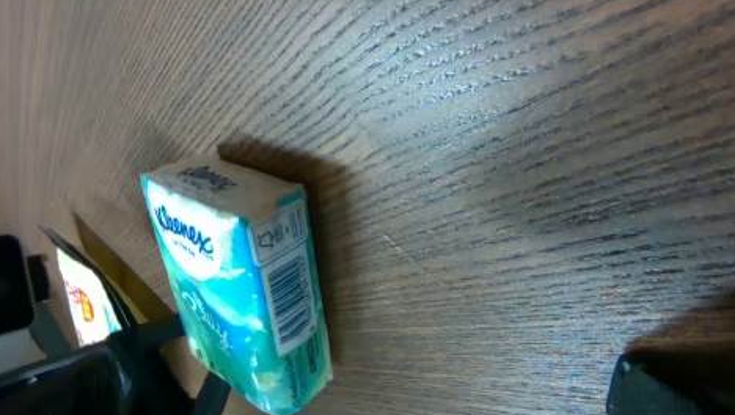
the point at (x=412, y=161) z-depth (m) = 0.11
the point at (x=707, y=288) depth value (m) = 0.08
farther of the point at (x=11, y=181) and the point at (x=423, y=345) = point at (x=11, y=181)
